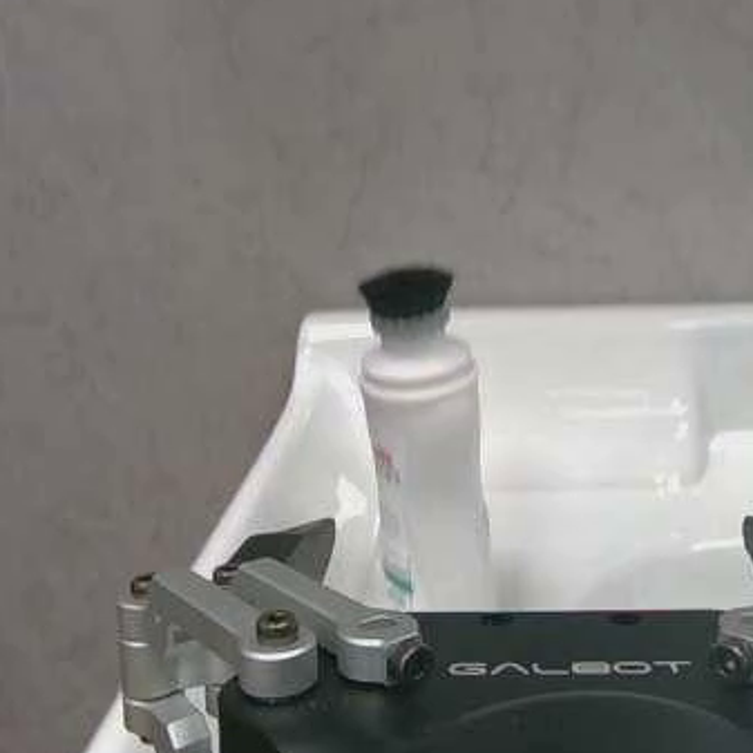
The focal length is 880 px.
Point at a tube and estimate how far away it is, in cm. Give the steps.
Pixel: (423, 454)
Endpoints: (371, 442), (481, 434)
Apparent size = √((481 - 371)² + (442 - 434)²) = 110 px
Actual size ≈ 3.6 cm
Distance = focal length × actual size / apparent size = 880 × 3.6 / 110 = 28.8 cm
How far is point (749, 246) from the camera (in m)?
0.468
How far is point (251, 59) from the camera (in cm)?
44.4
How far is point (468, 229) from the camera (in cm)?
47.3
